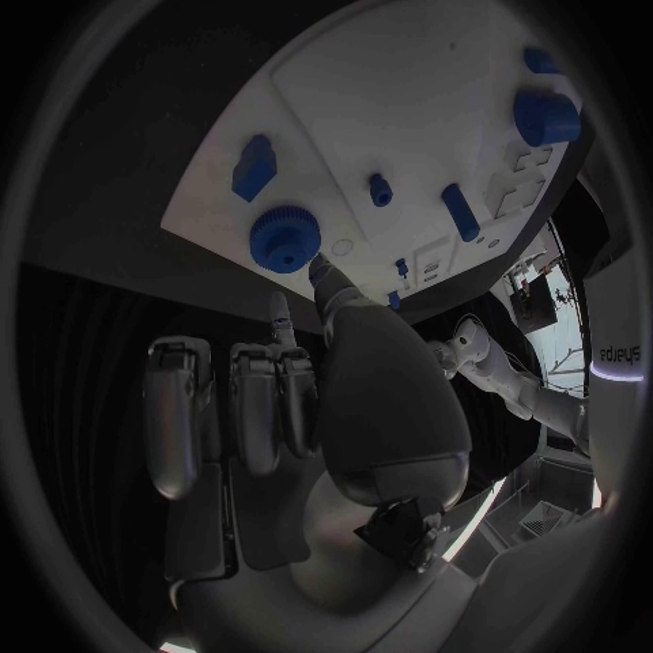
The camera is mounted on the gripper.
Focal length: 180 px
> Guess how far the point at (407, 242) is from the lens.
(1) 6.5 cm (2) 3.7 cm (3) 11.4 cm (4) 20.0 cm
4
> Depth to the point at (357, 135), please.
(1) 7.4 cm (2) 4.9 cm (3) 11.3 cm
1
> The point at (308, 168) — depth?
(1) 10.0 cm (2) 4.7 cm
1
> how far away is the point at (256, 301) from the camera in this shot
(1) 16.5 cm (2) 25.1 cm
2
> How far is the point at (185, 233) from me, looking through this camera?
(1) 11.2 cm (2) 5.4 cm (3) 23.4 cm (4) 2.6 cm
1
> which is nearer, the point at (207, 244) or the point at (193, 208)
(1) the point at (193, 208) (2) the point at (207, 244)
1
> Roughly how far is the point at (207, 244) from the point at (185, 233) in the actual scene?
2.1 cm
